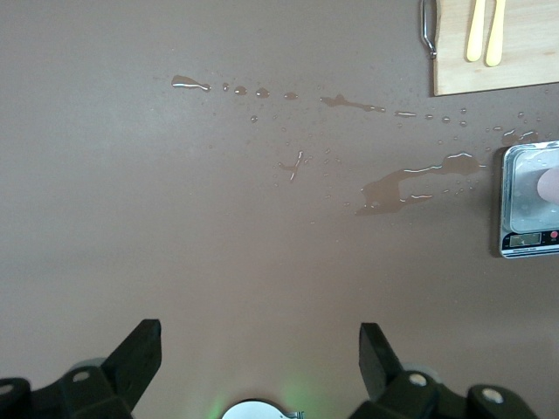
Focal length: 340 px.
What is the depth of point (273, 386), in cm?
70.1
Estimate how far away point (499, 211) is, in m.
0.61
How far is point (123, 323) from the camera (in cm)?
66.5
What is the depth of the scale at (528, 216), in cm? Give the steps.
True size ≈ 20.2 cm
Edges: (529, 144), (529, 256)
Size in the image = 256 - 144 = 112 px
Distance = focal length * true size / size in the image = 340 * 20.2 / 112 = 61.3 cm
